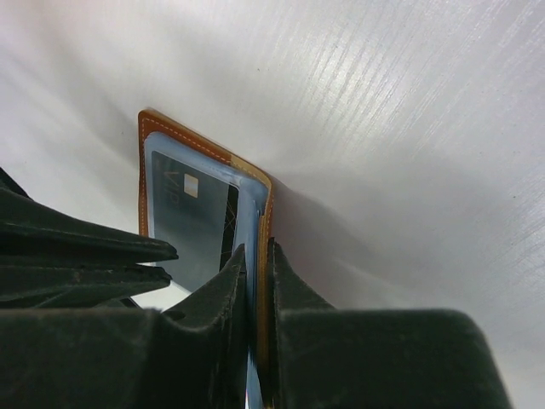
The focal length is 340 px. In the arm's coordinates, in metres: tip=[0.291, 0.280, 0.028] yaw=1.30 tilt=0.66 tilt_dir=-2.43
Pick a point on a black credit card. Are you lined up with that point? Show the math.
Black credit card: at (196, 204)
Where the gripper would land if it went straight down: (279, 233)
Error right in the image ≈ -0.044 m
Error up in the image ≈ 0.008 m
Image right, in the arm's axes = (cos(yaw), sin(yaw)) = (cos(1.30), sin(1.30)) = (0.267, 0.964)
Image up, in the arm's axes = (-sin(yaw), cos(yaw)) = (-0.964, 0.267)
Move = error right × image right + error up × image up = -0.044 × (0.267, 0.964) + 0.008 × (-0.964, 0.267) = (-0.019, -0.040) m
New position = tip + move = (0.291, 0.280) + (-0.019, -0.040) = (0.272, 0.240) m
Distance to move = √((-0.019)² + (-0.040)²) = 0.044 m
Lined up (within 0.02 m)? 0.044 ≥ 0.02, so no
